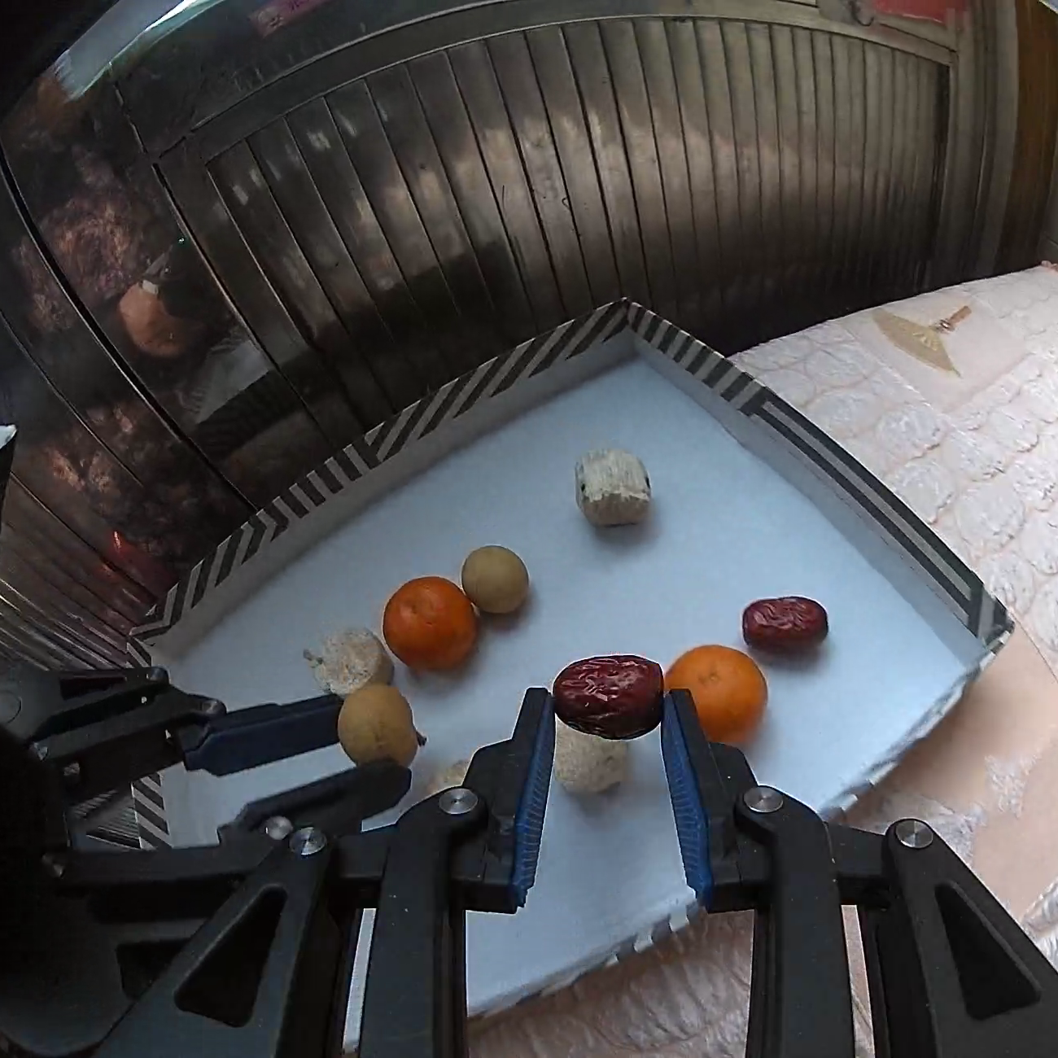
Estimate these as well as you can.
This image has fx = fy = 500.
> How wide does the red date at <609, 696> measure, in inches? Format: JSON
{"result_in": 1.0}
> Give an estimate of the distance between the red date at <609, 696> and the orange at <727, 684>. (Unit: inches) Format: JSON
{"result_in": 1.5}
